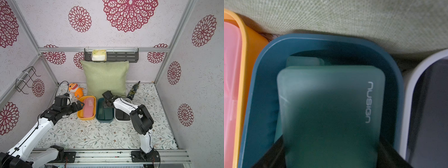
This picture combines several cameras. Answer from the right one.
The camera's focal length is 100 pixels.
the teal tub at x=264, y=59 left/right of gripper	left
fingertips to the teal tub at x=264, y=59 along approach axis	0.056 meters
